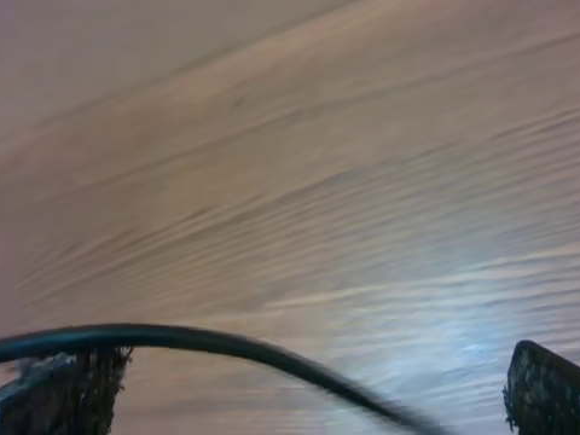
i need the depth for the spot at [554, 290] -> Approximately 26.7 centimetres.
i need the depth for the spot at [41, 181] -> Approximately 59.3 centimetres.
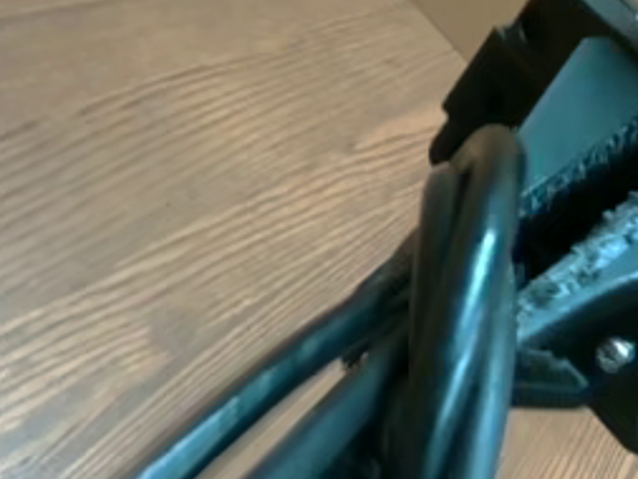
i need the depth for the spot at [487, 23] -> Approximately 88.7 centimetres.
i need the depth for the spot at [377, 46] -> Approximately 84.8 centimetres.
